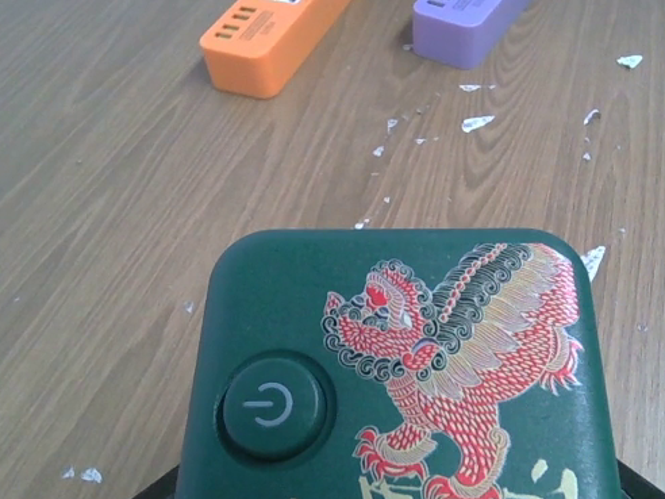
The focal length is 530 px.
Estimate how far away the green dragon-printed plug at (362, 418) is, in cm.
6.8
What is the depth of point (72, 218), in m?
0.30
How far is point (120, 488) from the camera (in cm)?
21.5
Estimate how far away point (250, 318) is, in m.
0.07
